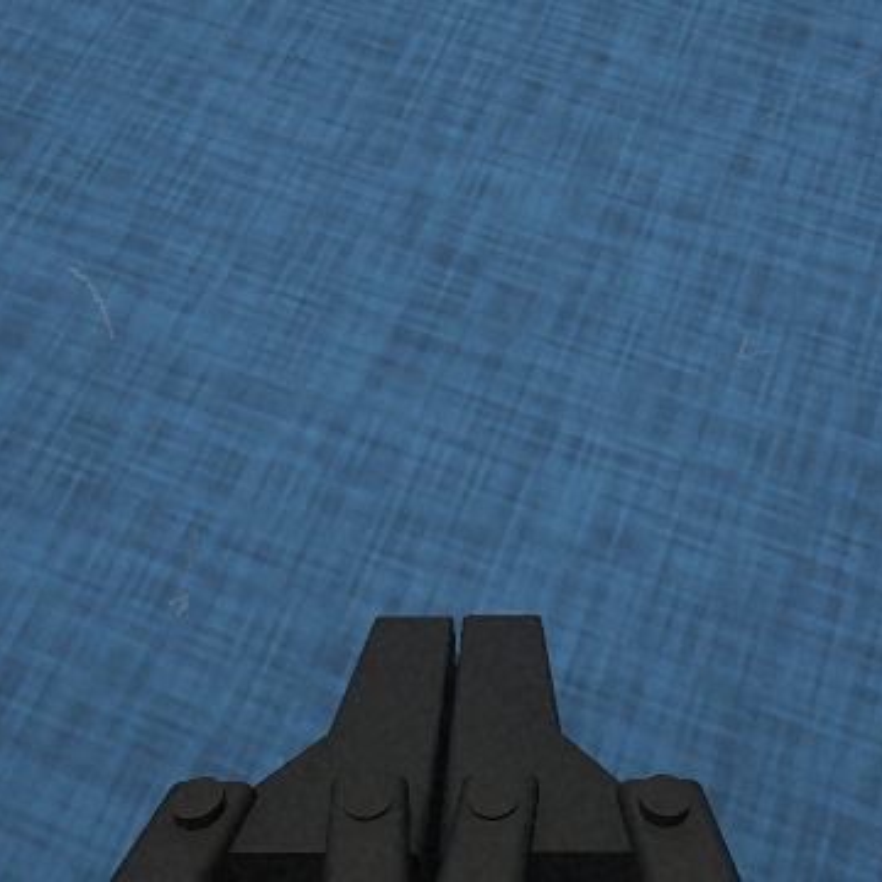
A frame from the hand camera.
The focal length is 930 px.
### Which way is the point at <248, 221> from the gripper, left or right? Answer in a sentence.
To reach the point at <248, 221>, the hand has to go left.

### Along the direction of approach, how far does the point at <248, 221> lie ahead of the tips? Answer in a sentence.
The approach depth from the fingertips to the point at <248, 221> is about 7.3 centimetres.

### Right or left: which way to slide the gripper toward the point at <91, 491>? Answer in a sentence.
Measured against the claw, the point at <91, 491> lies left.

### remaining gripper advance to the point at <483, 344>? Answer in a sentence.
The forward offset of the point at <483, 344> from the gripper's fingertips along the gripper's axis is 5.7 centimetres.

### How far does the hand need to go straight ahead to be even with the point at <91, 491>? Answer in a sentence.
Counting only the direction the gripper points, the point at <91, 491> is ahead of the jaw tips by 3.7 centimetres.

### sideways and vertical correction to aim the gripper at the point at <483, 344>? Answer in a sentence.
For the TCP to aim directly at the point at <483, 344>, the required in-plane correction is 0.0 centimetres right and 2.2 centimetres up.

